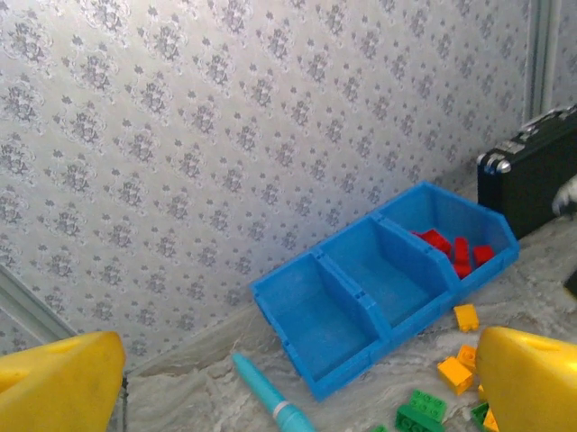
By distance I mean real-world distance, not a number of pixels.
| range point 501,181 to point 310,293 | 0.43 metres |
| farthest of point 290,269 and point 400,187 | point 400,187 |
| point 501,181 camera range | 0.62 metres |
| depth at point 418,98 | 0.77 metres |
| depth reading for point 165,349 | 0.80 metres |
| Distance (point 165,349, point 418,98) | 0.80 metres |
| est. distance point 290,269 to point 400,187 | 0.35 metres |
